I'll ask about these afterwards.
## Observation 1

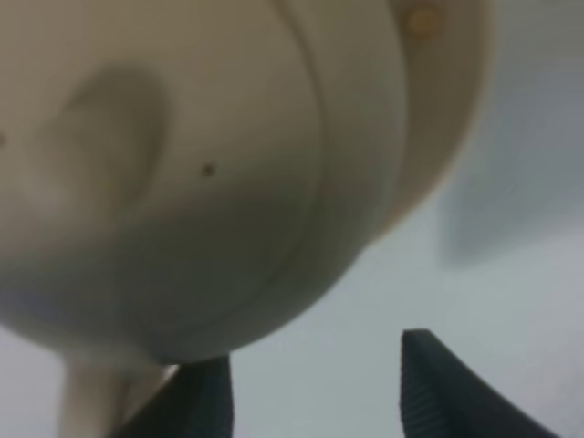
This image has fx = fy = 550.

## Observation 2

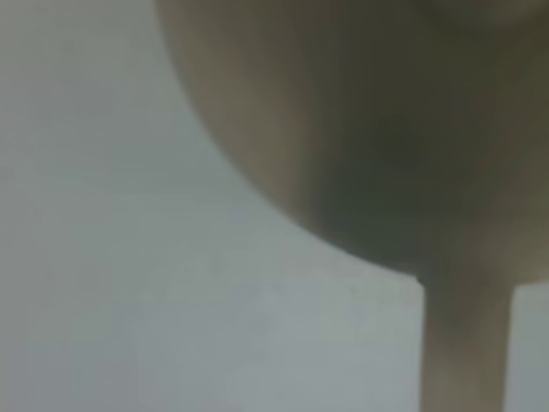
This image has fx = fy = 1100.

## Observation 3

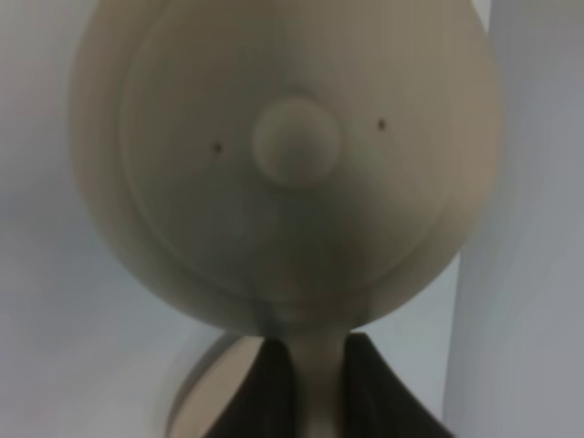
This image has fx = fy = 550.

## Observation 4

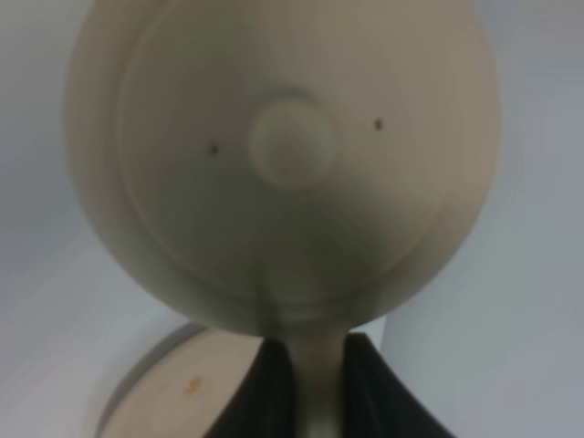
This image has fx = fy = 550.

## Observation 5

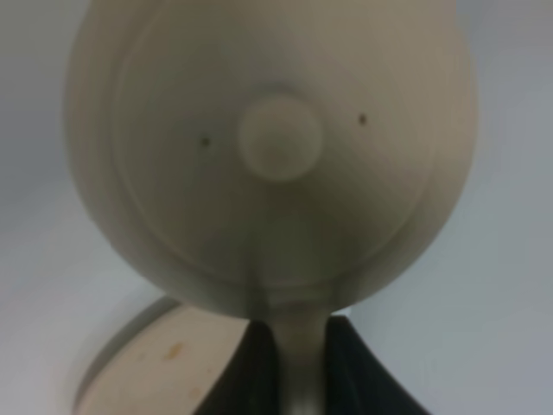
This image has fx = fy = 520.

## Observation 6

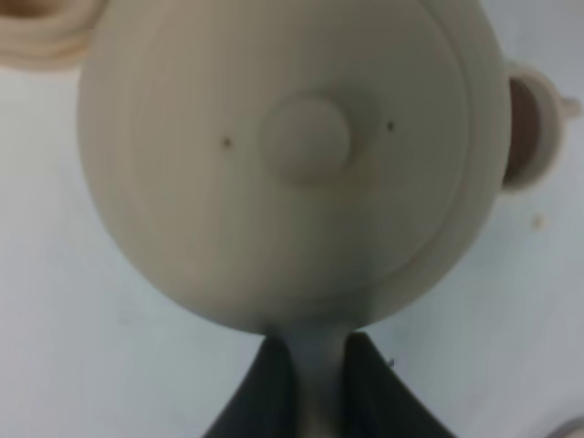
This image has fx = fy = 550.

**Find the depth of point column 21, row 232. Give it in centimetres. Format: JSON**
{"value_cm": 23.4}

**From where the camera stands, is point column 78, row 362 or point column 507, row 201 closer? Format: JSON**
{"value": "point column 78, row 362"}

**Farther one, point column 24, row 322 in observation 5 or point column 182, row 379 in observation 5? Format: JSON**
{"value": "point column 182, row 379 in observation 5"}

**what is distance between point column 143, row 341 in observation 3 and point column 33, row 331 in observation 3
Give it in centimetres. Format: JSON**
{"value_cm": 4.9}

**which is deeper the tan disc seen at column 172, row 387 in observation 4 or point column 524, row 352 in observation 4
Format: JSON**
{"value": "point column 524, row 352 in observation 4"}

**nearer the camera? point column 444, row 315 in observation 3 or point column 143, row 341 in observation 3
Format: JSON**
{"value": "point column 143, row 341 in observation 3"}

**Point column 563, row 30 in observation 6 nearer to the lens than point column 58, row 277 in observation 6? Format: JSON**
{"value": false}

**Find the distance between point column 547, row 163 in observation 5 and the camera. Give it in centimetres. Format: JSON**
{"value_cm": 31.5}

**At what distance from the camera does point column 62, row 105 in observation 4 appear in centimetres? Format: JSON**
{"value_cm": 18.3}

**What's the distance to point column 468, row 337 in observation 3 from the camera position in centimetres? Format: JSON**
{"value_cm": 53.5}

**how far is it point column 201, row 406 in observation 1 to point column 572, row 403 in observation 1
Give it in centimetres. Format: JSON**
{"value_cm": 13.1}

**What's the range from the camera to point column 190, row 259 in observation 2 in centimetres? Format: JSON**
{"value_cm": 22.7}

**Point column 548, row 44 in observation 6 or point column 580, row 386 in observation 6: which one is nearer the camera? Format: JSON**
{"value": "point column 548, row 44 in observation 6"}

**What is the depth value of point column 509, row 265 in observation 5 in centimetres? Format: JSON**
{"value_cm": 37.1}

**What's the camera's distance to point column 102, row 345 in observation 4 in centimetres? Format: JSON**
{"value_cm": 24.5}

